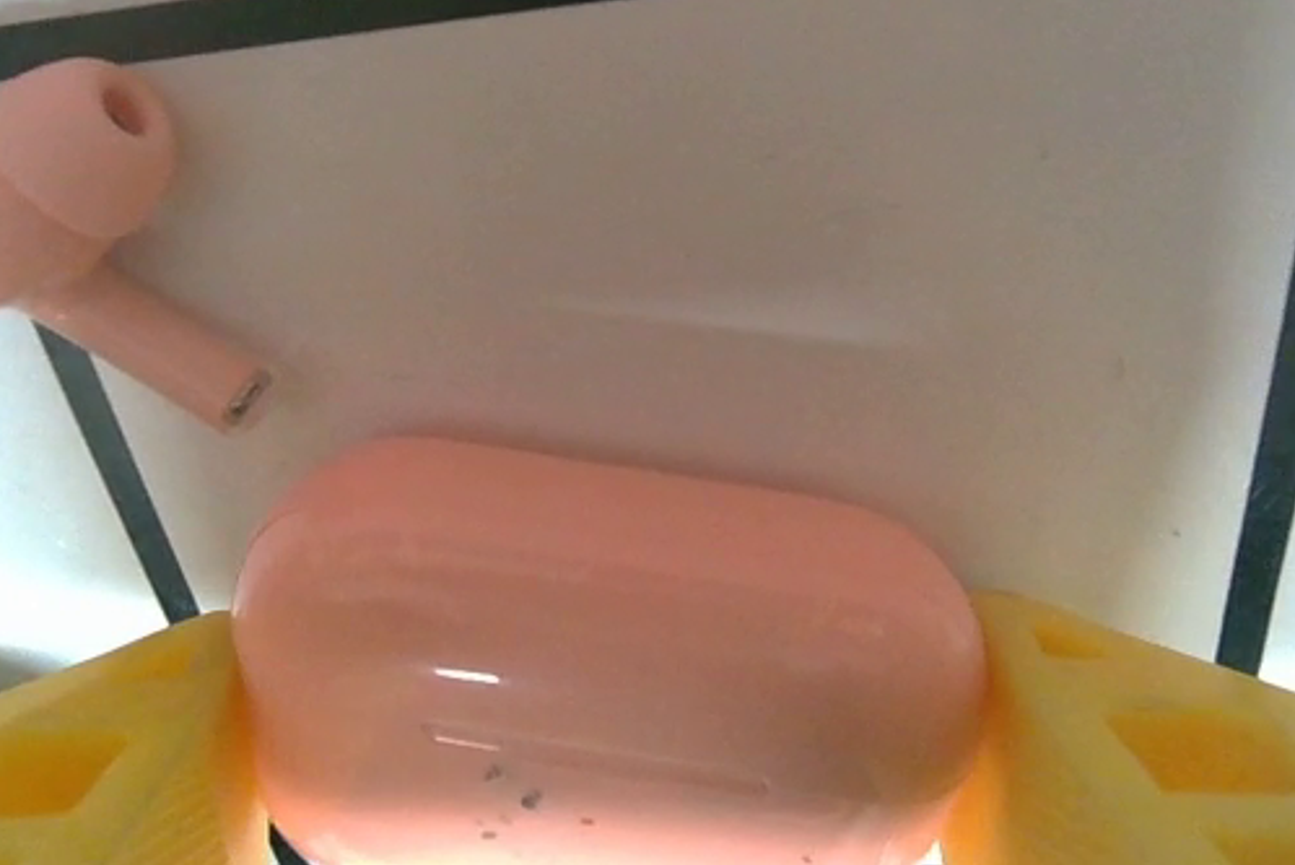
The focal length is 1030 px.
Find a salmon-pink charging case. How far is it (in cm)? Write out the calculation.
Position in the image: (541, 674)
Edge pixels: (241, 663), (983, 681)
Apparent size = sqrt((983 - 241)^2 + (681 - 663)^2) = 742 px
Physical size: about 5.6 cm
Depth = focal length * physical size / apparent size = 1030 * 5.6 / 742 = 7.8 cm
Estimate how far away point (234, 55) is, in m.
0.074
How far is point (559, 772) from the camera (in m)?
0.078
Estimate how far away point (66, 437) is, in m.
0.092
